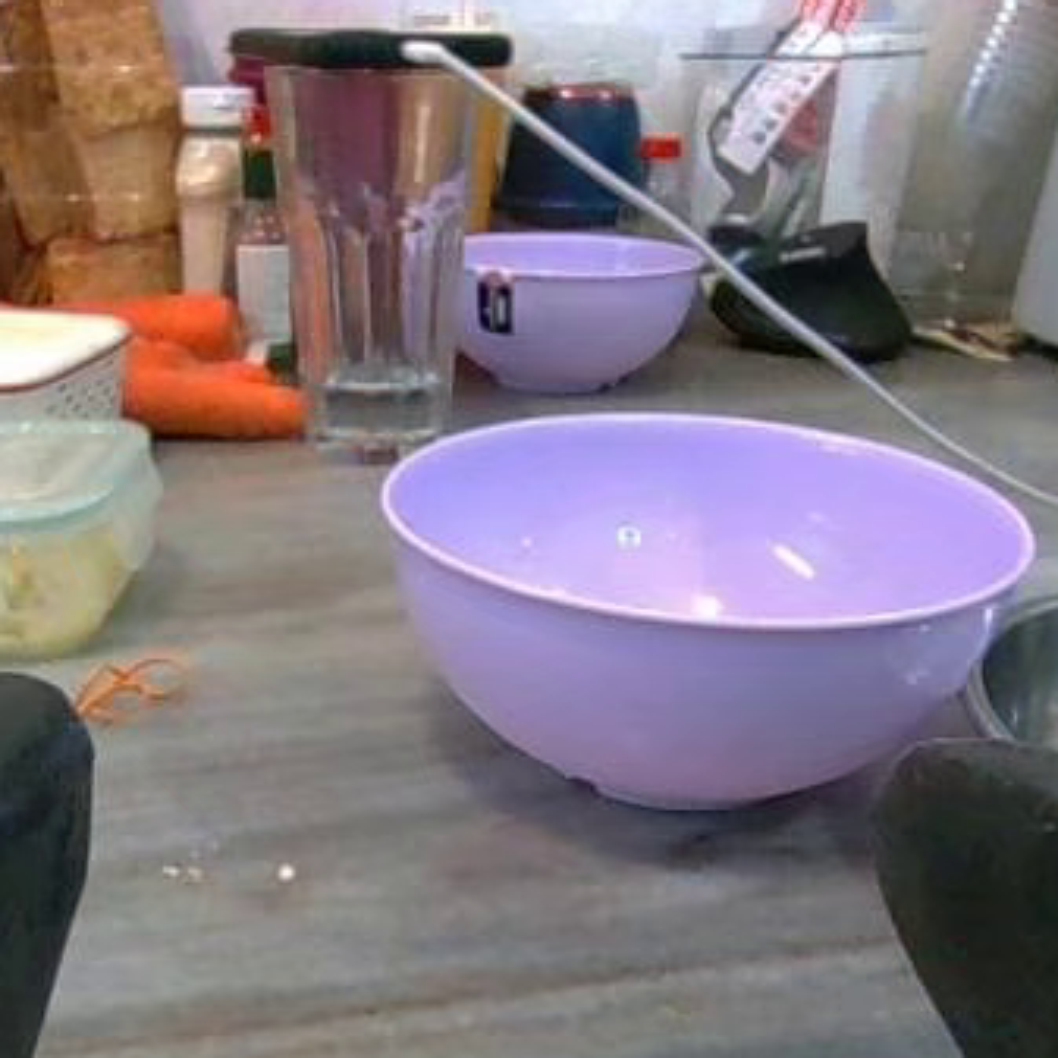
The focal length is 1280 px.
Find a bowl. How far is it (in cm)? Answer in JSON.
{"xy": [739, 651], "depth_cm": 22.6}
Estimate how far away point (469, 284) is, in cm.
57.6
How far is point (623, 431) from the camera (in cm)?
33.8
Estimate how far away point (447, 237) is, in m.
0.48
